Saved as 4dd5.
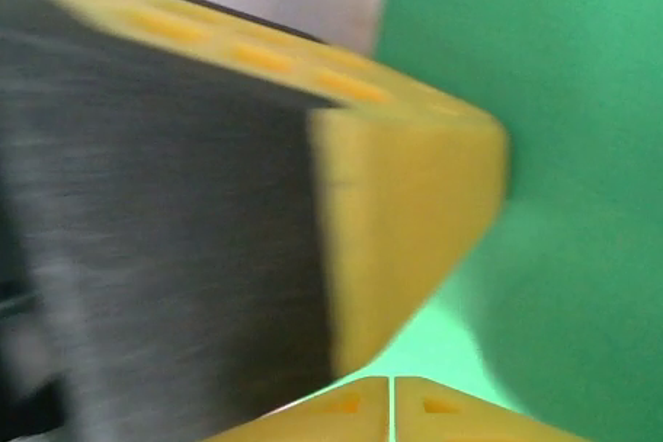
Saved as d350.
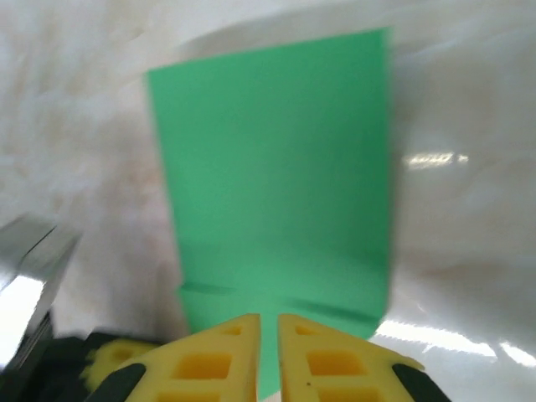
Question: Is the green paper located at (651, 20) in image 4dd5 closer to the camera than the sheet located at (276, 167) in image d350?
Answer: yep

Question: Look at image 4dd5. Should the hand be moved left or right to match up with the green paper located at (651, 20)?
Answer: right

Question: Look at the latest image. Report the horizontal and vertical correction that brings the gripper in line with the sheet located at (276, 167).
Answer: right by 0.3 cm, up by 3.1 cm

